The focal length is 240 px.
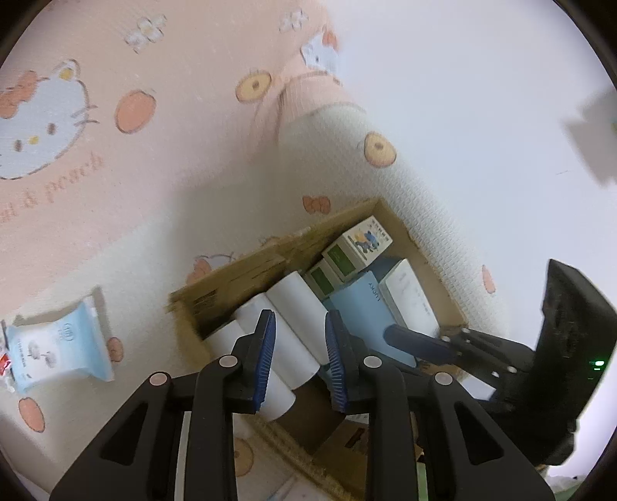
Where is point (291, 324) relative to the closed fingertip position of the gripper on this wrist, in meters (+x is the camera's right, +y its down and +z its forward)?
(-0.013, 0.027, 0.082)

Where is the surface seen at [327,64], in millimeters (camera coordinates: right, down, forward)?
(40, -366, 337)

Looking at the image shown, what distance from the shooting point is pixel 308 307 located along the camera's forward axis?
21.5 cm

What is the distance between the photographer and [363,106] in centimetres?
33.2

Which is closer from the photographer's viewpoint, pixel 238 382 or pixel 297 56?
pixel 238 382

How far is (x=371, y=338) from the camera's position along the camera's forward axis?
253mm

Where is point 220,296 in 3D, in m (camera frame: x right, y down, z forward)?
(-0.068, 0.031, 0.179)

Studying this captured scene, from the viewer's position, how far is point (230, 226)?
0.395 meters

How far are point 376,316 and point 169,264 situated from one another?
0.296m

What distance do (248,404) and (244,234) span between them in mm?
360

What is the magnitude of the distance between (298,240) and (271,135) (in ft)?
0.916

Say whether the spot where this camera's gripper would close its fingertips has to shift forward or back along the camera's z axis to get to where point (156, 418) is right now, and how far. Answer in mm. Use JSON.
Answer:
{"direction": "back", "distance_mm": 83}

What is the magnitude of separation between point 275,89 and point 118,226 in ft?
1.138

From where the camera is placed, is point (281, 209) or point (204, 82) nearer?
point (204, 82)

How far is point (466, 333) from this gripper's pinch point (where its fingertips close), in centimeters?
14.3

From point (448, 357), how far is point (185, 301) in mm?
196

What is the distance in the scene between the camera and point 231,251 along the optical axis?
1.235ft

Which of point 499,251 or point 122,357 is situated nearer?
point 122,357

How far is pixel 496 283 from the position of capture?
0.998ft

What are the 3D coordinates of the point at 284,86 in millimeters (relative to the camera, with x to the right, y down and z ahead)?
(-36, -292, 328)

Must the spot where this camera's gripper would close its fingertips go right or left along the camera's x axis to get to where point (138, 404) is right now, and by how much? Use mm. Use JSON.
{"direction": "left", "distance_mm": 53}

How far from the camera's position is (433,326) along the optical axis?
0.977 ft

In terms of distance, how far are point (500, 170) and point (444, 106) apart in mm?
146

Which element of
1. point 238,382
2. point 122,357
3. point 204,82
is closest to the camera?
point 238,382

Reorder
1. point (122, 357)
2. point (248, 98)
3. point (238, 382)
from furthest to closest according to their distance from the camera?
1. point (248, 98)
2. point (122, 357)
3. point (238, 382)

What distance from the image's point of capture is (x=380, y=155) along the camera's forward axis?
31.0 centimetres

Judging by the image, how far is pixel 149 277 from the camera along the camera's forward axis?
0.288 metres
